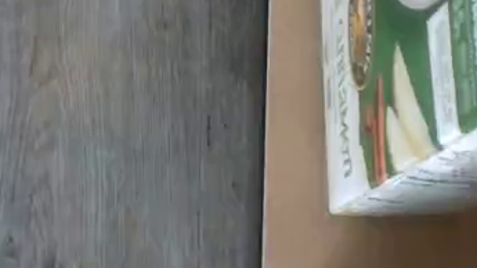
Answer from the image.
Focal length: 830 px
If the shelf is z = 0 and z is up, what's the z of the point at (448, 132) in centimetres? 16.0 centimeters.
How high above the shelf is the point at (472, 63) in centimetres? 18.1 centimeters.
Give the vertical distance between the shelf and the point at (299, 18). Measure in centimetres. 0.0 centimeters.
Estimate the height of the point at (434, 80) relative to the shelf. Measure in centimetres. 15.4 centimeters.
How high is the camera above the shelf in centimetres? 37.7 centimeters.
